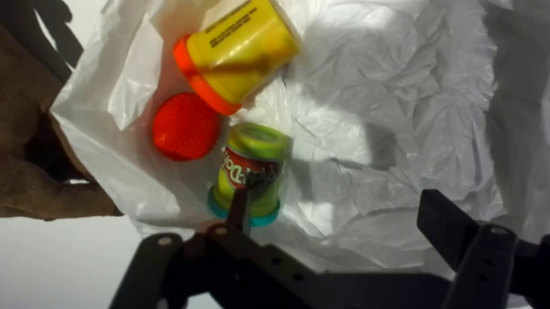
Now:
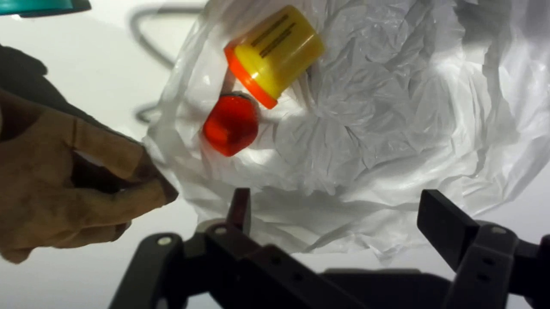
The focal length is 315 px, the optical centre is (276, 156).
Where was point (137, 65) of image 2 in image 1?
hidden
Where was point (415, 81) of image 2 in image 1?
[422, 108]
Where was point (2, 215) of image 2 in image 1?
out of view
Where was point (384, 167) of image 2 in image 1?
[381, 215]
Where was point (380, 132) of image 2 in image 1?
[376, 169]
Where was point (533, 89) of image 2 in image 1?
out of view
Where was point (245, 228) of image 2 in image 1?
on the gripper
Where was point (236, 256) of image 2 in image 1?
on the gripper
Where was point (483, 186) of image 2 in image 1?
hidden
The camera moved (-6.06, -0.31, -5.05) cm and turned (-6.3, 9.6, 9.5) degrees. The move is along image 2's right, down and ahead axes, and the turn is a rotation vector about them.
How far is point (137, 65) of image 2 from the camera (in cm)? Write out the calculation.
Same point in image 1: hidden, so can't triangulate
Estimated depth ≈ 24.5 cm
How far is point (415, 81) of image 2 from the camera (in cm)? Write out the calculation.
Same point in image 1: (422, 108)
Lens distortion: small
Without the rotation = (422, 108) rotated by (6.3, -9.6, -9.5) degrees = (353, 57)
Parallax in x = 353 - 415 = -62 px
Pixels from centre = 353 - 276 = 77 px
Depth = (focal length · move right - pixels from centre · move ahead) / parallax = (315 · (-6.06) - 77 · (-5.05)) / (-62) = (-1908.9 - (-388.85)) / (-62) = -1520.05 / (-62) = 24.5 cm
